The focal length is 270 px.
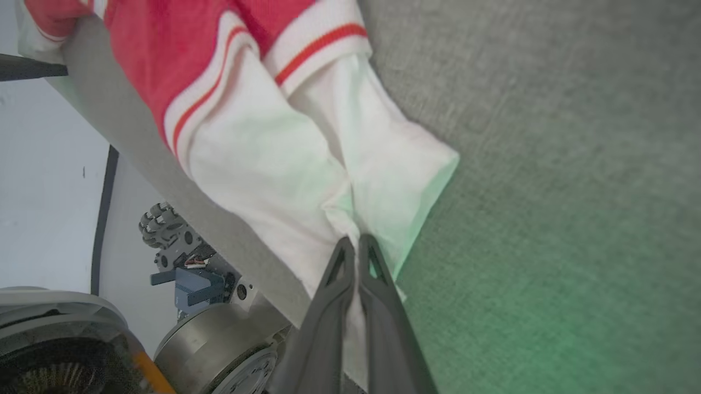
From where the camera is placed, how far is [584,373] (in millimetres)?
78

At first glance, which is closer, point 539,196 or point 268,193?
point 539,196

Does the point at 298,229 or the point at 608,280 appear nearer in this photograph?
the point at 608,280

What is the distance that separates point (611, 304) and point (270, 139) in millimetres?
111

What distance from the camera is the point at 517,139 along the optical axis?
0.250 ft

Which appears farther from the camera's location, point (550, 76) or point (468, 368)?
point (468, 368)

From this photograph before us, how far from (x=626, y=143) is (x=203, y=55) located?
12.6 cm

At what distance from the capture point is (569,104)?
69 mm

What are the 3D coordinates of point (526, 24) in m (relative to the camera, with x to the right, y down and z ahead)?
(0.047, -0.046, 0.071)

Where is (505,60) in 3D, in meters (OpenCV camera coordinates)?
(0.043, -0.037, 0.074)

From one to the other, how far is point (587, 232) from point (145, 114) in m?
0.223

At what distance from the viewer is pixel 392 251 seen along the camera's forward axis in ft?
0.301

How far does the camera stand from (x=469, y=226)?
0.282ft

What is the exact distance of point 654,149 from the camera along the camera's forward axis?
63 mm

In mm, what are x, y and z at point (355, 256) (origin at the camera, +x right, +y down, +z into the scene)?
(2, 19, 87)

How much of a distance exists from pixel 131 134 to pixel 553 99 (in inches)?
9.02

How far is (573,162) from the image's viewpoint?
0.071 m

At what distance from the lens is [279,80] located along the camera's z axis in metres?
0.091

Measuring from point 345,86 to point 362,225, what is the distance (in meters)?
0.046

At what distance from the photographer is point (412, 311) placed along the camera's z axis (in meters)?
0.100

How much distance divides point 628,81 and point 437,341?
94mm
